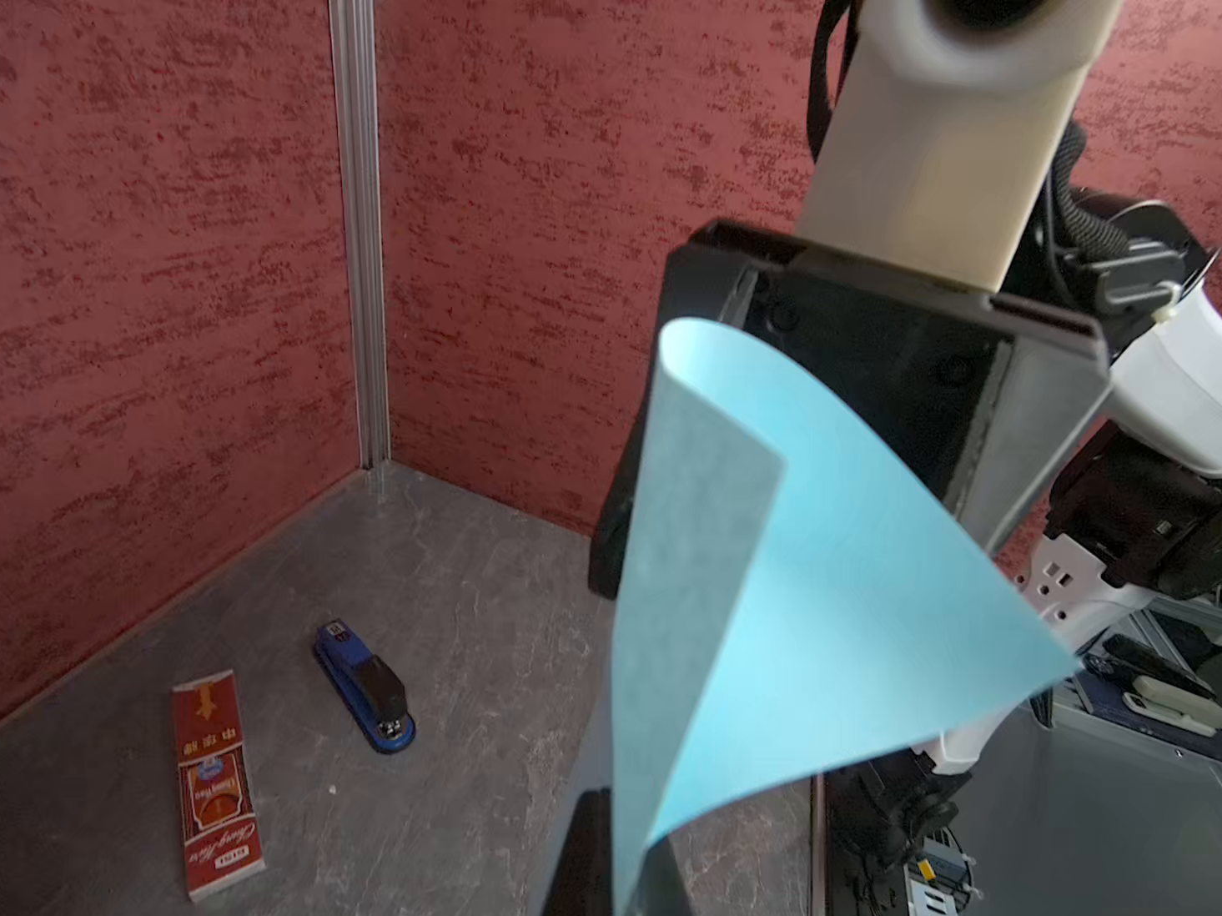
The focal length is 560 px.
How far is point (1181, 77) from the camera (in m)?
0.49
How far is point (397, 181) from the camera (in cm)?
73.1
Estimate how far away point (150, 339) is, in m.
0.55
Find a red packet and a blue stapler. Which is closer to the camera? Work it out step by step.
Red packet: at (213, 780), depth ~ 47.4 cm
Blue stapler: at (367, 689), depth ~ 53.3 cm
Compare the depths: 47.4 < 53.3
Closer to the camera: red packet
